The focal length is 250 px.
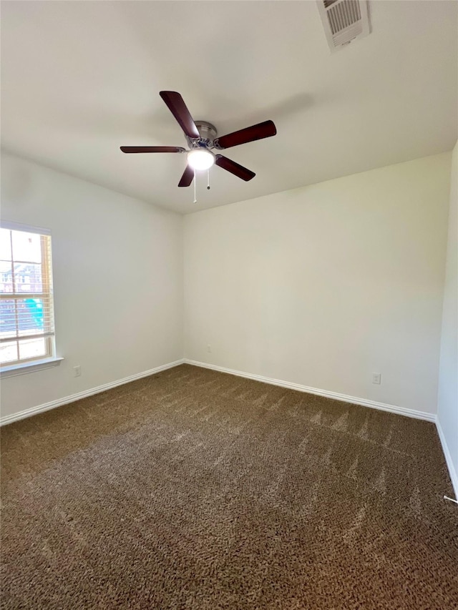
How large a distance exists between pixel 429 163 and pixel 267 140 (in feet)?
5.51

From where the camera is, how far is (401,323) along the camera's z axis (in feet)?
8.78

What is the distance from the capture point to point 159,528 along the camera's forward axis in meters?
1.42

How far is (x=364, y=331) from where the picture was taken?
9.42 ft

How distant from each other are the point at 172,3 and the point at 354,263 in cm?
262

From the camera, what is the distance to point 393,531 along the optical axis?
55.6 inches

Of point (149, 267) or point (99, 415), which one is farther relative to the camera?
point (149, 267)

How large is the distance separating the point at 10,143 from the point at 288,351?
3.69 meters

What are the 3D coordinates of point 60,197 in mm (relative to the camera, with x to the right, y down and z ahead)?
(-1909, -1224, 2811)

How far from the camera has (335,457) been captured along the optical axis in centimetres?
203

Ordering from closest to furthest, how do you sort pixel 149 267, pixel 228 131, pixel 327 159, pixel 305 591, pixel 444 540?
pixel 305 591 → pixel 444 540 → pixel 228 131 → pixel 327 159 → pixel 149 267

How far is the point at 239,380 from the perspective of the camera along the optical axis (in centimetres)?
367

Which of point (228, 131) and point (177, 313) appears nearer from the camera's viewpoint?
point (228, 131)

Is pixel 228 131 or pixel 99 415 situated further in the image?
pixel 99 415

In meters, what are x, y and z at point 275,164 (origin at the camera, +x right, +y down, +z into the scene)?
(0.49, -1.47, 2.61)

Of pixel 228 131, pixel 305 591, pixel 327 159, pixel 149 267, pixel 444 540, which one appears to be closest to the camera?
pixel 305 591

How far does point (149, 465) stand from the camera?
1.94 meters

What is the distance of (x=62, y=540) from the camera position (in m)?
1.35

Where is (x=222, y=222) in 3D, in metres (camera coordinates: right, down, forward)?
(-0.11, -1.31, 3.91)

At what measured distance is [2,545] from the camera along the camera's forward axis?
1313 millimetres

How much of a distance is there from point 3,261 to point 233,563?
10.2 ft

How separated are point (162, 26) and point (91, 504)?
2.75 metres

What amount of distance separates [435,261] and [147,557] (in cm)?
326
